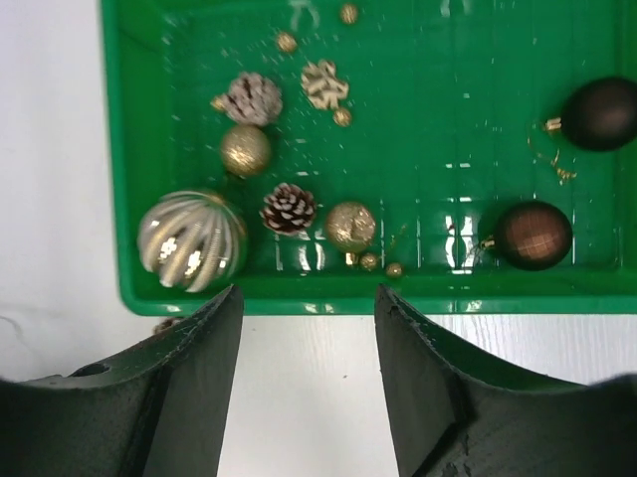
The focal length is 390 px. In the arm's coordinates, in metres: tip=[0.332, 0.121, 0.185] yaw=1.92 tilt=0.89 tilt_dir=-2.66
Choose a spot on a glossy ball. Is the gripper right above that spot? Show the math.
Glossy ball: pixel (600, 111)
Spot straight below the gripper: (344, 268)
Error right in the image ≈ 0.162 m
Error up in the image ≈ 0.103 m
Image right, in the arm's axes = (cos(yaw), sin(yaw)) = (cos(1.92), sin(1.92)) = (-0.342, 0.940)
Image up, in the arm's axes = (-sin(yaw), cos(yaw)) = (-0.940, -0.342)
Move = error right · image right + error up · image up = 0.162 · (-0.342, 0.940) + 0.103 · (-0.940, -0.342) = (-0.152, 0.117) m
Target = tip + move = (0.332, 0.121) + (-0.152, 0.117) = (0.180, 0.238) m
Distance to move = √((-0.152)² + 0.117²) = 0.192 m
Lined up (within 0.02 m)? 0.192 ≥ 0.02, so no
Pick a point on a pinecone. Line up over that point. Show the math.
Pinecone: pixel (289, 214)
Spot straight below the gripper: (344, 268)
Error right in the image ≈ -0.036 m
Error up in the image ≈ 0.040 m
Image right, in the arm's axes = (cos(yaw), sin(yaw)) = (cos(1.92), sin(1.92)) = (-0.342, 0.940)
Image up, in the arm's axes = (-sin(yaw), cos(yaw)) = (-0.940, -0.342)
Move = error right · image right + error up · image up = -0.036 · (-0.342, 0.940) + 0.040 · (-0.940, -0.342) = (-0.025, -0.048) m
Target = tip + move = (0.332, 0.121) + (-0.025, -0.048) = (0.307, 0.073) m
Distance to move = √((-0.025)² + (-0.048)²) = 0.054 m
Lined up to begin with (within 0.02 m)? 0.054 ≥ 0.02, so no
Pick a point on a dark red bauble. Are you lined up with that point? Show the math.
Dark red bauble: pixel (533, 233)
Spot straight below the gripper: (344, 268)
Error right in the image ≈ 0.125 m
Error up in the image ≈ 0.027 m
Image right, in the arm's axes = (cos(yaw), sin(yaw)) = (cos(1.92), sin(1.92)) = (-0.342, 0.940)
Image up, in the arm's axes = (-sin(yaw), cos(yaw)) = (-0.940, -0.342)
Move = error right · image right + error up · image up = 0.125 · (-0.342, 0.940) + 0.027 · (-0.940, -0.342) = (-0.068, 0.108) m
Target = tip + move = (0.332, 0.121) + (-0.068, 0.108) = (0.264, 0.229) m
Distance to move = √((-0.068)² + 0.108²) = 0.128 m
Lined up (within 0.02 m)? 0.128 ≥ 0.02, so no
